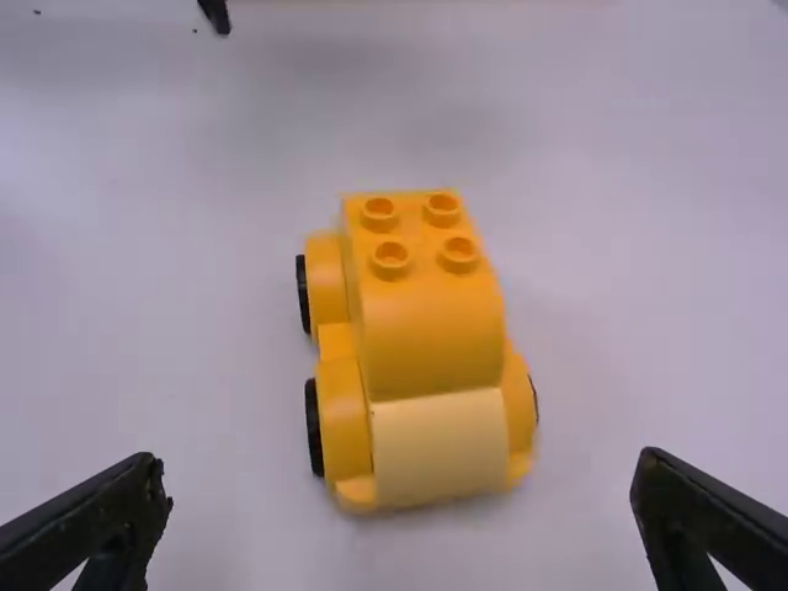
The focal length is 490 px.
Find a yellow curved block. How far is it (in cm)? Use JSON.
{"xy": [427, 397], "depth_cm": 11.7}
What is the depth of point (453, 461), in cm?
11.6
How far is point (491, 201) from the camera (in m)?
0.226
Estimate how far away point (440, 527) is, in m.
0.133
